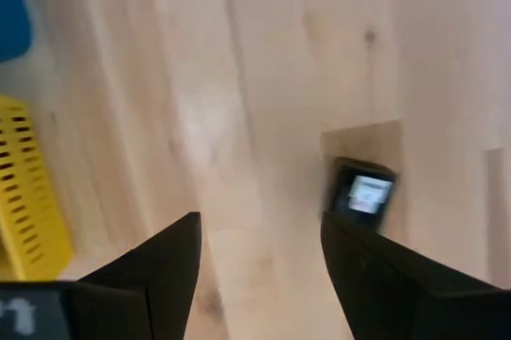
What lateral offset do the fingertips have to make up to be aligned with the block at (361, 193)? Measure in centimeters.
Best guess: 5.7 cm to the right.

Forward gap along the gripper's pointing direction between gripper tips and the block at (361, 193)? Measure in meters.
Around 0.053 m forward.

